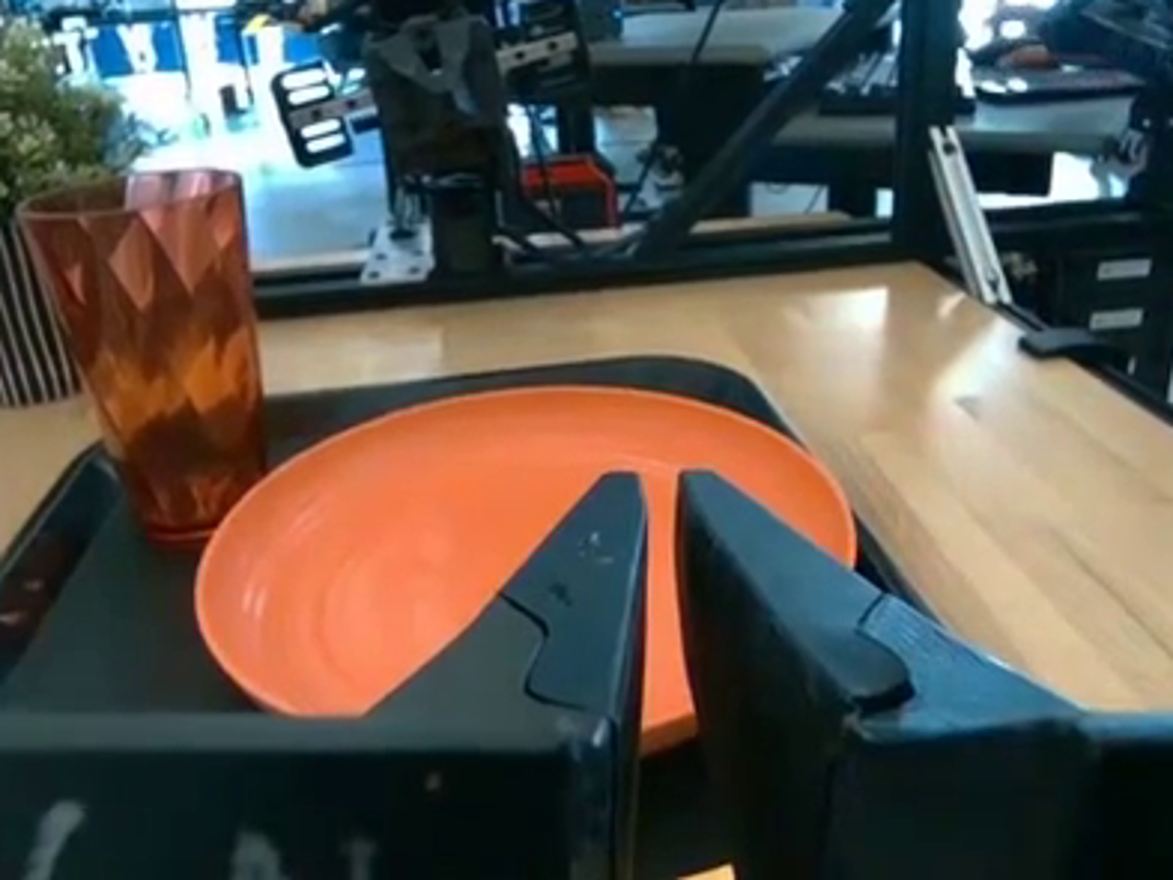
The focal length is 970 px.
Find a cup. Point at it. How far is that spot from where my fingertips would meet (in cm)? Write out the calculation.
Where the fingertips would meet: pixel (674, 522), depth ≈ 11.0 cm
Cup: pixel (135, 237), depth ≈ 39.5 cm
Forward = object depth − fingertip depth = 39.5 − 11.0 = 28.5 cm
Right of the fingertips ≈ -19.4 cm
Down from the fingertips ≈ -6.7 cm
Distance = √(forward² + right² + down²) = √(28.5² + (-19.4)² + (-6.7)²) = 35.1 cm
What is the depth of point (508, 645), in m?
0.065
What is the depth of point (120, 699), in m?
0.347
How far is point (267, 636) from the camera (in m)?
0.361
